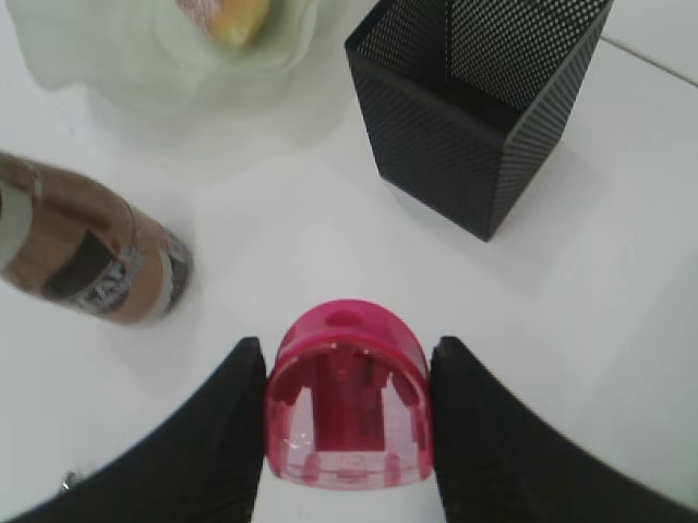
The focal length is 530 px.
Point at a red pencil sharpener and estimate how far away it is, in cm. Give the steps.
Position in the image: (347, 405)
Edges: (344, 301), (351, 489)
Size in pixels = sqrt((351 - 344)^2 + (489 - 301)^2) = 188 px
Actual size: about 3.7 cm
Distance from the camera = focal length * actual size / size in pixels = 530 * 3.7 / 188 = 10.4 cm
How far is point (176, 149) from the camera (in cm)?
33.1
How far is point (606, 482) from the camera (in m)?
0.067
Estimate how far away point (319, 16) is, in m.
0.341
